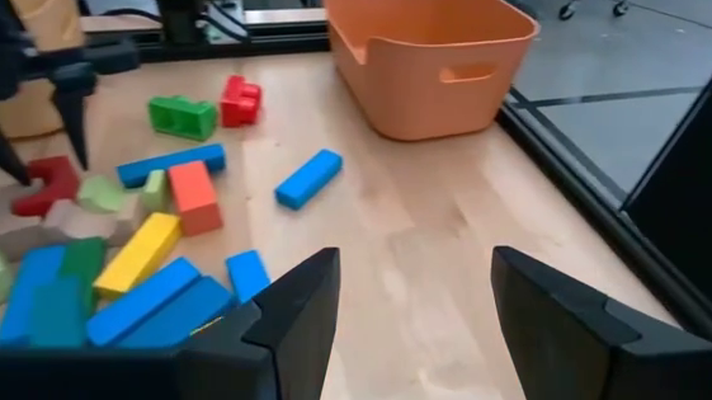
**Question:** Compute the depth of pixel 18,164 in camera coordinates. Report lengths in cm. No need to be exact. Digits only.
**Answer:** 33

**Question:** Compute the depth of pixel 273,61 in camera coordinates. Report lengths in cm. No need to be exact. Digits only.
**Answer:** 59

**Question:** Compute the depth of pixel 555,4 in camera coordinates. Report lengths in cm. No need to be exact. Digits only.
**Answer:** 333

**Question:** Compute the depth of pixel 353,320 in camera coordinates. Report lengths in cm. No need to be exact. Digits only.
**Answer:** 29

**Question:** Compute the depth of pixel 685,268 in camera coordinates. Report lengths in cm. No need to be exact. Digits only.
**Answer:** 130

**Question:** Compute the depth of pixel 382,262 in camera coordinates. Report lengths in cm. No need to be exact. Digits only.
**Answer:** 33

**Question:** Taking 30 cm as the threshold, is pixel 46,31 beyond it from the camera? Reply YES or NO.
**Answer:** YES

